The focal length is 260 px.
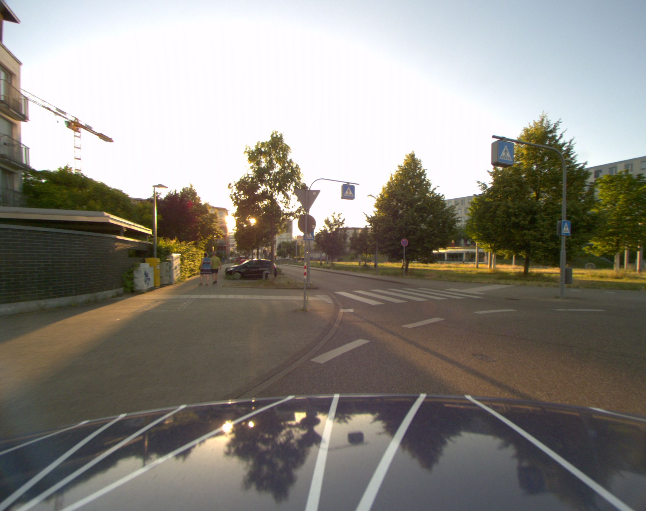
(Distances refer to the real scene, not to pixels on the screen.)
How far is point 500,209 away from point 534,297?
24.7ft

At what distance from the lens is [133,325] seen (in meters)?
5.82

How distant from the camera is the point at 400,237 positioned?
21341 millimetres

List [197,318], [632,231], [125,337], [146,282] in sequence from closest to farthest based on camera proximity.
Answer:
[125,337] → [197,318] → [146,282] → [632,231]

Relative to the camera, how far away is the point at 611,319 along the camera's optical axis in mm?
6805

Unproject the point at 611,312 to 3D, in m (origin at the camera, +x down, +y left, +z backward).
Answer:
(1.86, -9.42, -7.71)

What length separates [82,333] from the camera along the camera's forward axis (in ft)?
17.3

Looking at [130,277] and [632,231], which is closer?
[130,277]

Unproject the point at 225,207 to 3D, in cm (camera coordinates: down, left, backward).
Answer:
(-1437, 2942, -8072)

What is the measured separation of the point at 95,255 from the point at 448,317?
10.5 metres

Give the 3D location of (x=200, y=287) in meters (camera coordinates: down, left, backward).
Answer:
(1.58, 5.97, -12.89)

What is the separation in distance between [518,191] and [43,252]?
21204mm

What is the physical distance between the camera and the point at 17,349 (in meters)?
4.49

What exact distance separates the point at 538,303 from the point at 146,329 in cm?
1325

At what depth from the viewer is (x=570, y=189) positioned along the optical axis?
48.4ft

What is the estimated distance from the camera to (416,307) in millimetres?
8927

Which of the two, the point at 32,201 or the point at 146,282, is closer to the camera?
the point at 146,282

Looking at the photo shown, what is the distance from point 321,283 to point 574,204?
51.0 ft

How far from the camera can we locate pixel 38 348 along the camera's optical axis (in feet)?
14.9

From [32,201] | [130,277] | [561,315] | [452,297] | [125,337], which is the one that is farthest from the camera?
[32,201]

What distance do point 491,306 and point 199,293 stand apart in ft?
38.1

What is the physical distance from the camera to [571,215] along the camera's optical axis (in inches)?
552
